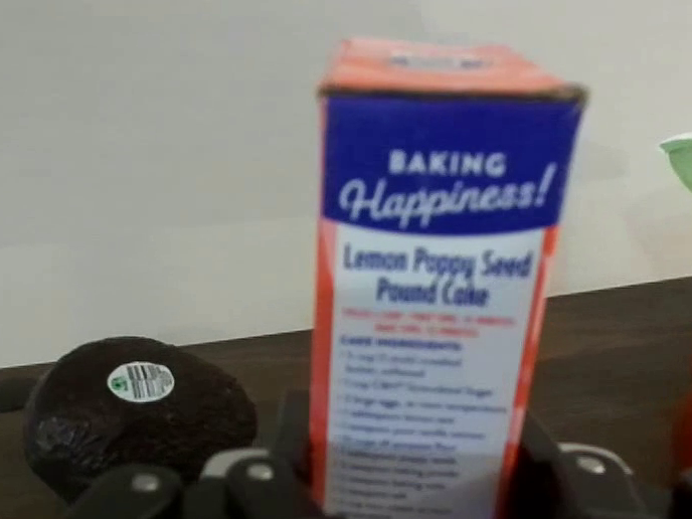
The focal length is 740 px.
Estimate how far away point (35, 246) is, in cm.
49.4
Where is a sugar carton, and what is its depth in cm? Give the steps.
Location: (435, 322)
Endpoints: (316, 293), (538, 335)
Size in the image = sqrt((538 - 316)**2 + (335 - 293)**2) = 226 px
Real size ~ 3.7 cm
Depth = focal length * real size / size in the image = 740 * 3.7 / 226 = 12.1 cm
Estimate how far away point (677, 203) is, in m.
0.57
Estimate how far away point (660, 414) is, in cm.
32.9
